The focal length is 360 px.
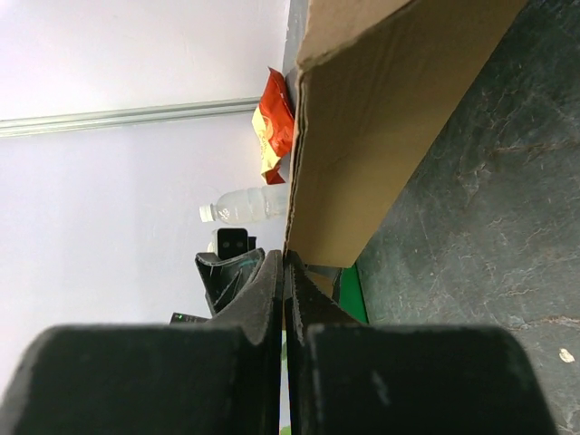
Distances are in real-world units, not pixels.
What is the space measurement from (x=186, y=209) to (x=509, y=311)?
78.9 centimetres

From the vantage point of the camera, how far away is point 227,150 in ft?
3.056

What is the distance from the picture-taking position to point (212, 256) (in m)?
0.383

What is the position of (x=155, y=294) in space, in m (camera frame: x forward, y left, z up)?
(0.824, 0.310, -0.180)

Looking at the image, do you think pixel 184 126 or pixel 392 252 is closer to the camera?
pixel 392 252

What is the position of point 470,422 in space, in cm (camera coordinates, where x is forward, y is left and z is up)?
(2.9, -1.5, -1.7)

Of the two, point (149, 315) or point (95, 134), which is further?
point (95, 134)

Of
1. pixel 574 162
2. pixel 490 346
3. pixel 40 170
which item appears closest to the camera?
pixel 490 346

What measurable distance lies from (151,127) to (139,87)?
121 mm

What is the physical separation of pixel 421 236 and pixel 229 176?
2.290ft

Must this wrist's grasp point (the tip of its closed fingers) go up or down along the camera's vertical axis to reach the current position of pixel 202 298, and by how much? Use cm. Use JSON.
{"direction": "down", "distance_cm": 17.1}

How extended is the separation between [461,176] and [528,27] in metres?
0.085

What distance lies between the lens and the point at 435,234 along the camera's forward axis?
0.841ft

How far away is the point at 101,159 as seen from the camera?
2.935 ft

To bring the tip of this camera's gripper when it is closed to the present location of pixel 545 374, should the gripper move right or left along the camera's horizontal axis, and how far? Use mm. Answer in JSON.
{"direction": "right", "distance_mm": 25}

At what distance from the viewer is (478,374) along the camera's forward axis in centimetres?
3.1

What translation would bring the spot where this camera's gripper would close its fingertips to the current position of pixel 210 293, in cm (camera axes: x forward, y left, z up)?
(19.7, 7.4, -5.5)

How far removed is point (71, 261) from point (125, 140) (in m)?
0.326

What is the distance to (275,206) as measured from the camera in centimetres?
64.7

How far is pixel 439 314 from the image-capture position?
26.6 centimetres

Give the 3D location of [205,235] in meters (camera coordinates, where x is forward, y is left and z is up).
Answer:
(0.870, 0.204, -0.042)

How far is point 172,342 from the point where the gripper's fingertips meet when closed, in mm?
116

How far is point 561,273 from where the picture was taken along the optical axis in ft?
0.515

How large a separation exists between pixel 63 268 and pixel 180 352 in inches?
37.34

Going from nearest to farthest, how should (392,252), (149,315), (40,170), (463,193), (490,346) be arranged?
(490,346) < (463,193) < (392,252) < (149,315) < (40,170)

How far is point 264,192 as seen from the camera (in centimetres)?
64.6
